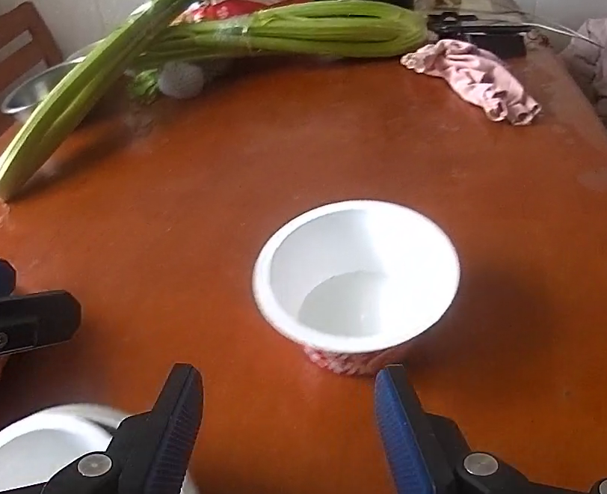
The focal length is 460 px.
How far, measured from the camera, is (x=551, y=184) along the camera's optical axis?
0.361m

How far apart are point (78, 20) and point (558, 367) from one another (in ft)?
4.676

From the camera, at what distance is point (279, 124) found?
0.480 m

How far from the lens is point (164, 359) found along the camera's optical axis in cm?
28.1

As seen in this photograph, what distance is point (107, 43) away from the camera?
0.484 metres

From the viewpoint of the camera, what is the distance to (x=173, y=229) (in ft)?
1.234

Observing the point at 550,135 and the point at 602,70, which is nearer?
the point at 550,135

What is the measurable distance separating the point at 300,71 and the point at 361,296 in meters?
0.394

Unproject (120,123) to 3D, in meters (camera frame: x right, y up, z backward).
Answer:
(-0.236, 0.160, -0.551)

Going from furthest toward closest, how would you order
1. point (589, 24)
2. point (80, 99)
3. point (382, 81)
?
point (589, 24) → point (382, 81) → point (80, 99)

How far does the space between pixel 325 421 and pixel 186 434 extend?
0.504 ft

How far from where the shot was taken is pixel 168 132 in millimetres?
507

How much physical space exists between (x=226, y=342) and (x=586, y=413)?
224 mm

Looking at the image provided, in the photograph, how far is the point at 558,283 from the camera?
285 mm

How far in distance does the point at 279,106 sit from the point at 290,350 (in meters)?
0.325

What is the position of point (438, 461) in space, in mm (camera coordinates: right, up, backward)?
(26, -41, -79)

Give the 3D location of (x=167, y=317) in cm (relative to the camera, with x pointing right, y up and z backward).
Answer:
(-9.3, -4.9, -30.7)

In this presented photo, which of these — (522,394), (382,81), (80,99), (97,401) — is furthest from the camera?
(382,81)

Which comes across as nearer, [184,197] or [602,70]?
[184,197]

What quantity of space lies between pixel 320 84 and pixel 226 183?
216 millimetres

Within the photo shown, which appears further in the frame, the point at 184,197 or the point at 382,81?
the point at 382,81

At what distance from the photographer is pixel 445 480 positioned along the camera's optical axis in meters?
0.074

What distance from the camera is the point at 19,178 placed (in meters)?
0.452
